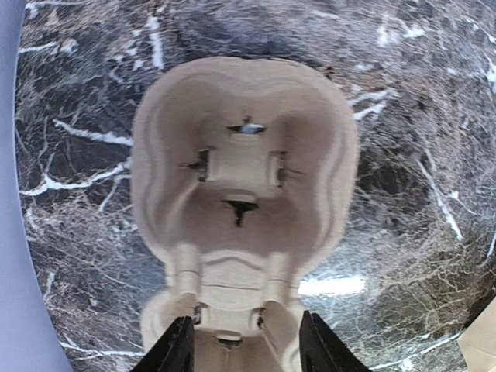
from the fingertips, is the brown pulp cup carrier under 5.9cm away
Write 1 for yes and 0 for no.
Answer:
0
